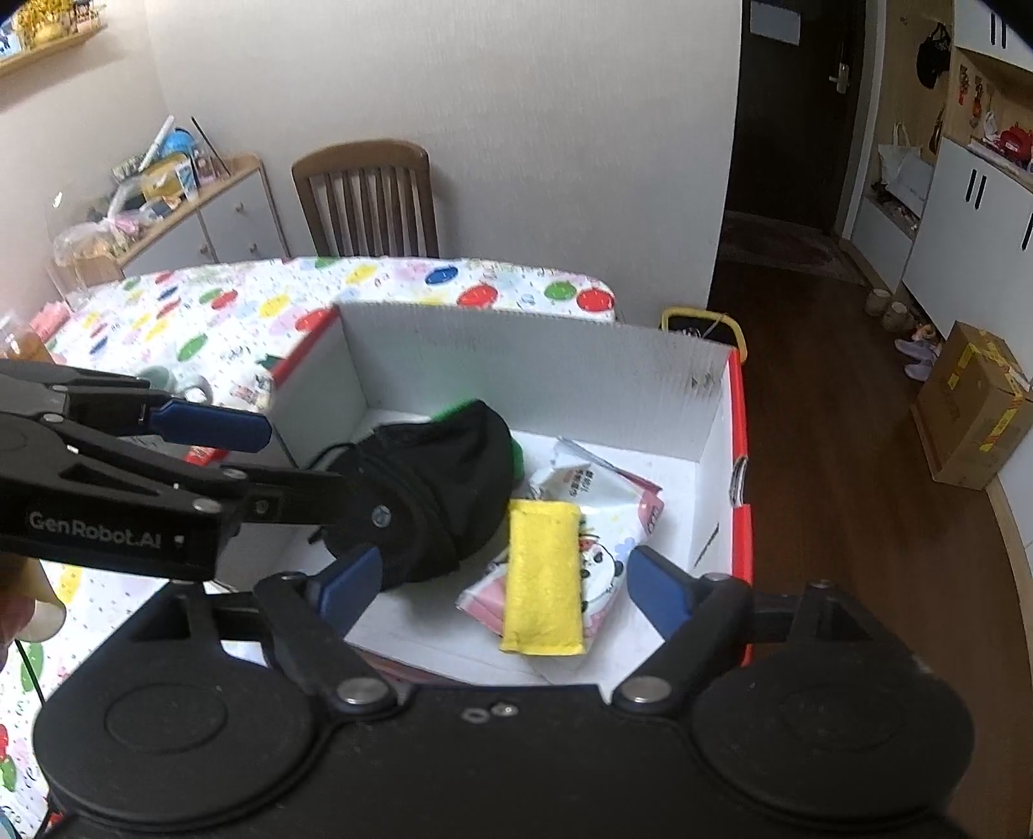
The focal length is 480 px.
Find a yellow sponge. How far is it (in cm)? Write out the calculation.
Position in the image: (543, 581)
Edge pixels: (507, 576), (580, 580)
Apparent size = sqrt((580 - 507)^2 + (580 - 576)^2) = 73 px
Actual size: about 3.9 cm
Distance from the camera = focal length * actual size / apparent size = 480 * 3.9 / 73 = 25.6 cm
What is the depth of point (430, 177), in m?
1.015
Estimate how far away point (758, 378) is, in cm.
147.8
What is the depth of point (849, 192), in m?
1.946
